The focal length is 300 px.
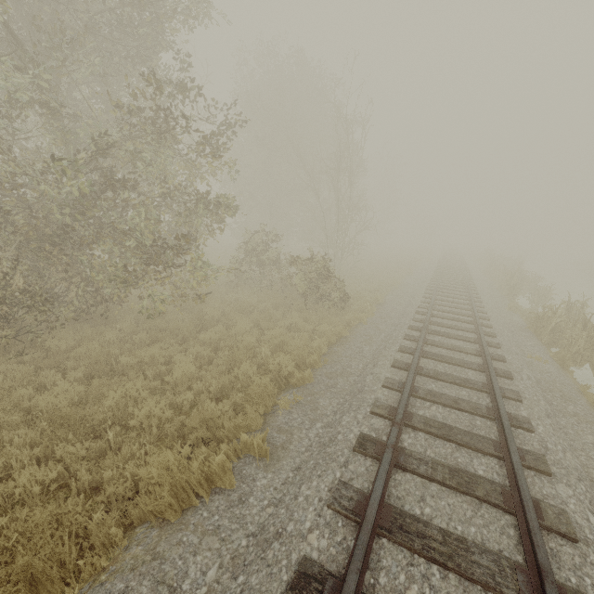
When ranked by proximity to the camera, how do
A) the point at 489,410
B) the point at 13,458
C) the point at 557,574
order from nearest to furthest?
the point at 557,574
the point at 13,458
the point at 489,410

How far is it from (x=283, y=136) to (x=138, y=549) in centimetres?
2641

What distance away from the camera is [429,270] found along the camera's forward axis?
23.0 meters

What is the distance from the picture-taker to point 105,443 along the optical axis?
4.87m

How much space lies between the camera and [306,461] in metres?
4.16

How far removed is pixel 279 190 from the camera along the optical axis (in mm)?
25281

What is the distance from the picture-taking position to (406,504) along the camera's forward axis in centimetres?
349

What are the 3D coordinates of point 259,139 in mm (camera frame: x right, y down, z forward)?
(-2844, -11901, 22469)

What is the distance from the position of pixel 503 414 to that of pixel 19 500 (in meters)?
7.05

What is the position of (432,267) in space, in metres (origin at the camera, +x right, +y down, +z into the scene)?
(11.15, -2.40, 24.36)

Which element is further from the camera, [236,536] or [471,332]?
[471,332]

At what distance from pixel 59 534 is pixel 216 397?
11.0ft

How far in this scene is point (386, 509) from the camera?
3348mm

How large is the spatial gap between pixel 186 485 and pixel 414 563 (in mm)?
2543

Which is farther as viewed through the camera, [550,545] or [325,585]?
[550,545]

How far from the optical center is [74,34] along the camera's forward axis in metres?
7.01

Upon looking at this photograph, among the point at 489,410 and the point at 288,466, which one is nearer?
the point at 288,466

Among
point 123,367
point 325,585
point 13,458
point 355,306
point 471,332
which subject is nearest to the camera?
point 325,585

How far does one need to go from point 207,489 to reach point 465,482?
3249 millimetres

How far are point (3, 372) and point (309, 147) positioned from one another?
25485 mm

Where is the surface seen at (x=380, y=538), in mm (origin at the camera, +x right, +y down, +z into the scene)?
(873, 2514, 3088)

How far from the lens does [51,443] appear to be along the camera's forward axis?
4.50 m
